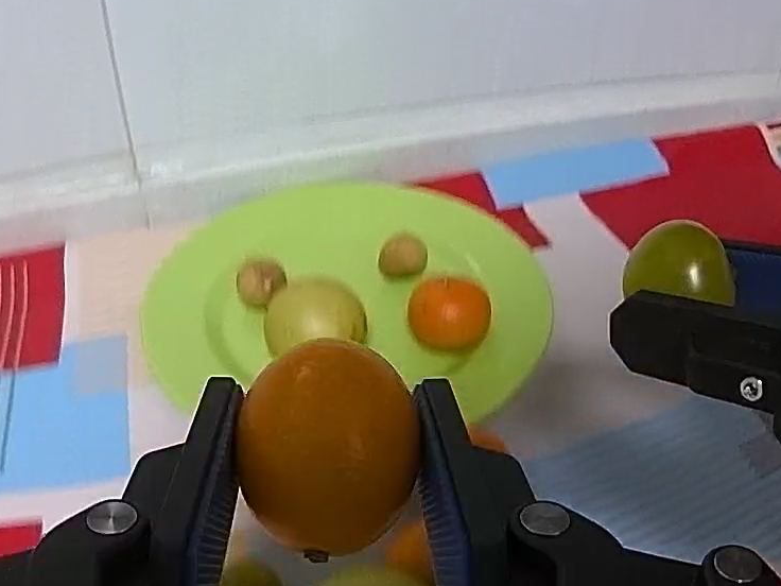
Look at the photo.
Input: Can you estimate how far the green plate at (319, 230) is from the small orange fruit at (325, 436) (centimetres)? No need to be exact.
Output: approximately 32 cm
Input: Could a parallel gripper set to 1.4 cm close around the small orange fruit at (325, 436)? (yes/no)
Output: no
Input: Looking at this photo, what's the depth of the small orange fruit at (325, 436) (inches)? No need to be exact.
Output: approximately 4 in
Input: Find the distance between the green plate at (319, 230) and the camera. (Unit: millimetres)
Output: approximately 411 mm
